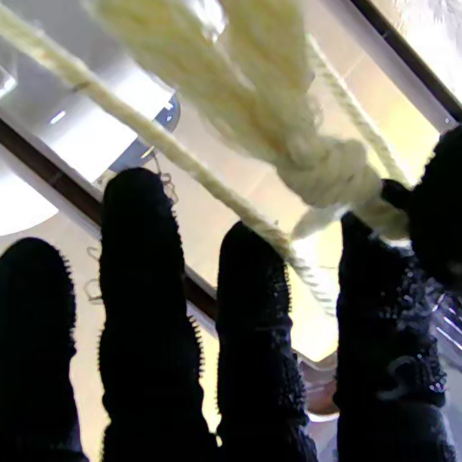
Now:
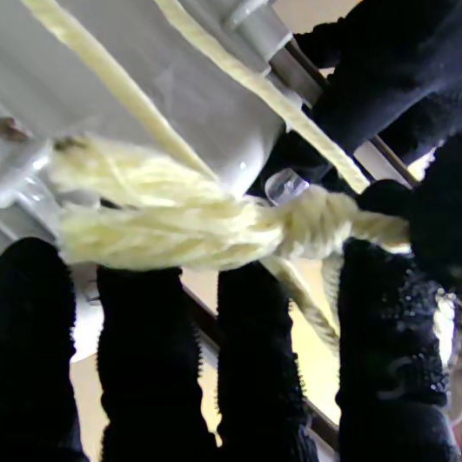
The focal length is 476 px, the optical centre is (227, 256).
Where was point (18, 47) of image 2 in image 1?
out of view
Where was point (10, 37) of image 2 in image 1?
out of view
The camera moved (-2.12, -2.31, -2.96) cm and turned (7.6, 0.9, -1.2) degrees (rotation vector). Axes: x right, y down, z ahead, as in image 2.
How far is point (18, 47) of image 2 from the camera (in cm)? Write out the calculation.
Match in image 1: out of view, so can't triangulate
Estimated depth ≈ 13.6 cm
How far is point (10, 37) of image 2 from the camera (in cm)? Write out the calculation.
Match in image 1: out of view, so can't triangulate
Estimated depth ≈ 13.6 cm
